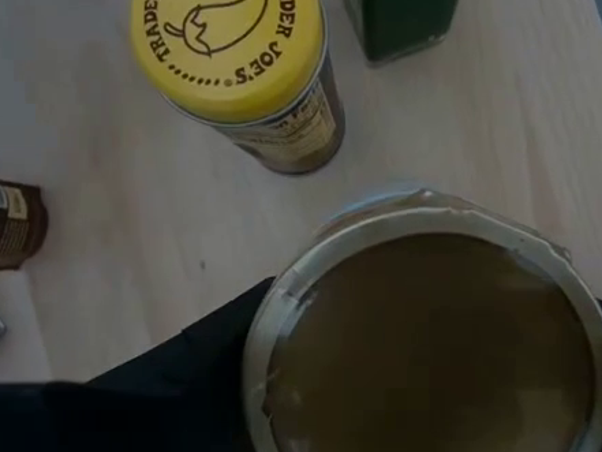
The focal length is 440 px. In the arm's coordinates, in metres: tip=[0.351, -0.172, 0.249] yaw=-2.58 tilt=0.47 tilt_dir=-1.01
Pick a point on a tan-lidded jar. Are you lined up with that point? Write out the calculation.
Tan-lidded jar: at (432, 350)
Going straight down, the gripper lands at: (410, 296)
Offset right in the image ~ -0.001 m
Offset up in the image ~ -0.007 m
Image right, in the arm's axes = (cos(yaw), sin(yaw)) = (cos(-2.58), sin(-2.58)) = (-0.846, -0.533)
Image up, in the arm's axes = (-sin(yaw), cos(yaw)) = (0.533, -0.846)
Move = offset right * image right + offset up * image up = -0.001 * (-0.846, -0.533) + (-0.007) * (0.533, -0.846) = (-0.003, 0.006) m
Target = tip + move = (0.351, -0.172) + (-0.003, 0.006) = (0.348, -0.166) m
Length of the move = sqrt((-0.003)**2 + 0.006**2) = 0.007 m
Lined up (within 0.02 m)? 0.007 < 0.02, so yes
